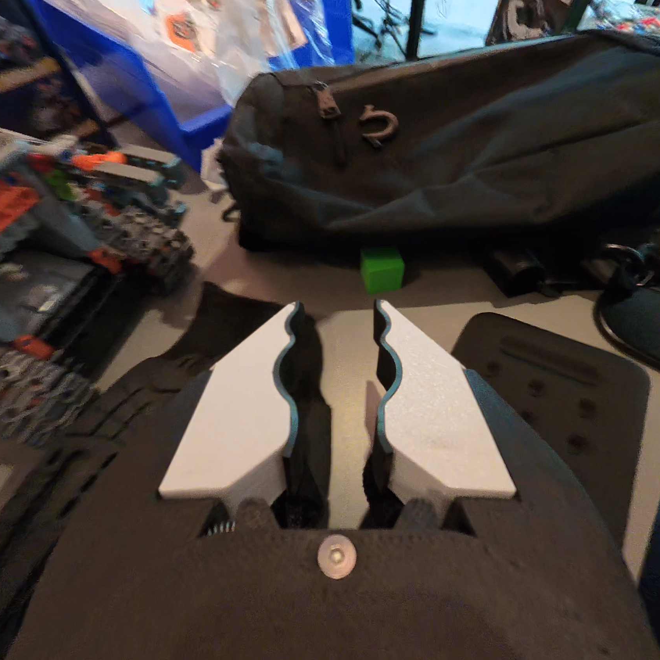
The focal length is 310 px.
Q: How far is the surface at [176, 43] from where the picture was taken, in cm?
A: Approximately 30.6 cm.
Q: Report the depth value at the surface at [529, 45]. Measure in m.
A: It's roughly 0.239 m from the lens.
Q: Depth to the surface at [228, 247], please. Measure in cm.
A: Roughly 27.0 cm from the viewpoint.
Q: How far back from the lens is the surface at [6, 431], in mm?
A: Somewhere near 155 mm.
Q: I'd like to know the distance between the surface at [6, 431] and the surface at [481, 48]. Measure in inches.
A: Around 15.4 in.
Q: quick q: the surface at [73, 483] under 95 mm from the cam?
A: no
